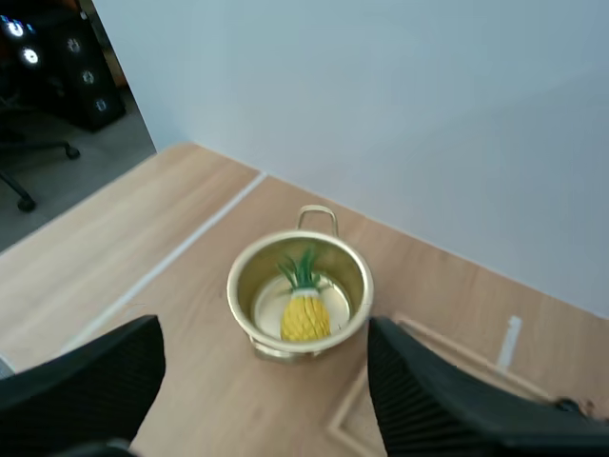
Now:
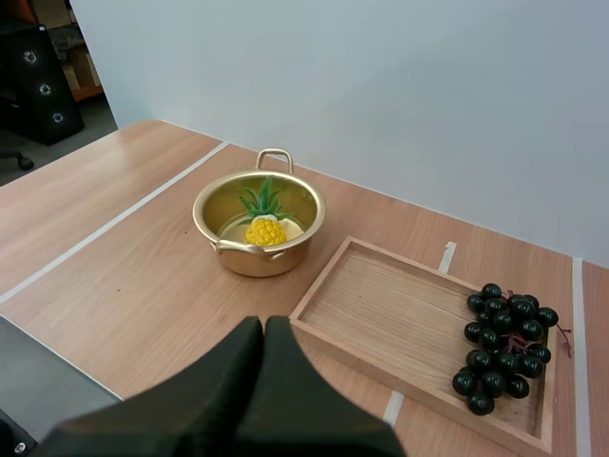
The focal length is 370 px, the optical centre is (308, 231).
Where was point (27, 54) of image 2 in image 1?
[70, 43]
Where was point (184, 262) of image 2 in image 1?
[217, 335]
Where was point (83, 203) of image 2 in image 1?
[116, 252]
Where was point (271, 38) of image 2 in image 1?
[315, 76]
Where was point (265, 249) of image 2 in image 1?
[305, 349]
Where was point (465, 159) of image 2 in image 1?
[541, 228]
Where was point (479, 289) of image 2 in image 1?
[549, 397]
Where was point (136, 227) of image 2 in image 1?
[169, 285]
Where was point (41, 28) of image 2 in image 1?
[83, 15]
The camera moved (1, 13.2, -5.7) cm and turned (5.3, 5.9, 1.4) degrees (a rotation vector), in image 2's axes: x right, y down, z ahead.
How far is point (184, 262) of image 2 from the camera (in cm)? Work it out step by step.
Match in image 1: (217, 335)
Lens distortion: small
With the camera's turn undone = (217, 335) rotated by (-5.3, -5.9, -1.4) degrees = (175, 380)
Shift in y = 380 − 262 = 118 px
Pixels from centre = 380 − 231 = 149 px
Depth = (focal length × move down − pixels from centre × move ahead) ÷ shift = (370 × 13.2 − 149 × (-5.7)) ÷ 118 = (4884 − (-849.3)) ÷ 118 = 5733.3 ÷ 118 = 48.6 cm
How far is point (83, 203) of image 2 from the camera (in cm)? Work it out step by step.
Match in image 1: (116, 252)
Lens distortion: small
With the camera's turn undone = (116, 252) rotated by (-5.3, -5.9, -1.4) degrees = (63, 295)
Shift in y = 295 − 203 = 92 px
Pixels from centre = 295 − 231 = 64 px
Depth = (focal length × move down − pixels from centre × move ahead) ÷ shift = (370 × 13.2 − 64 × (-5.7)) ÷ 92 = (4884 − (-364.8)) ÷ 92 = 5248.8 ÷ 92 = 57.1 cm
